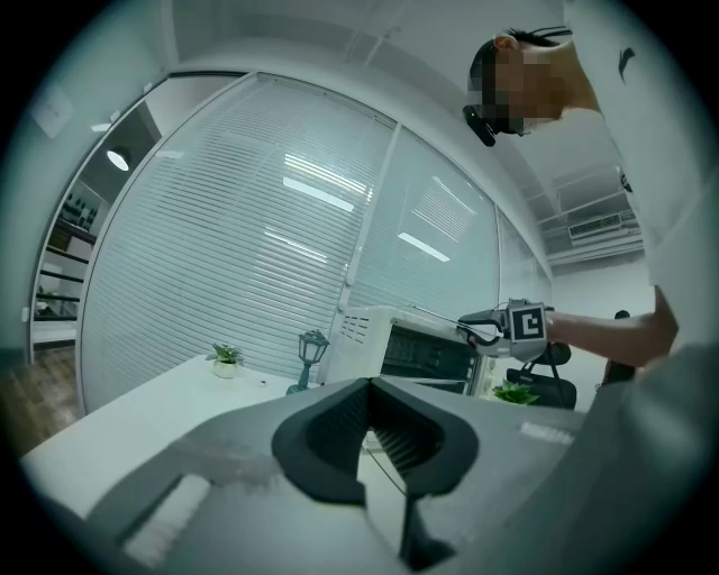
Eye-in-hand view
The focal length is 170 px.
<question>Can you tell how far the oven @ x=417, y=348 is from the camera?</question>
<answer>about 58.2 cm</answer>
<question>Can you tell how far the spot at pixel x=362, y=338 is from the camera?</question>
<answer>about 32.3 cm</answer>
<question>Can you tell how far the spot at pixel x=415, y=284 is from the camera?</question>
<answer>about 72.0 cm</answer>
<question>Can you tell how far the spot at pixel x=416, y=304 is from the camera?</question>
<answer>about 71.2 cm</answer>
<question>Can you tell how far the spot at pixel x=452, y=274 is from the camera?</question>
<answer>about 81.9 cm</answer>
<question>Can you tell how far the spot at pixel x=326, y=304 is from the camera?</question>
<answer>about 57.5 cm</answer>
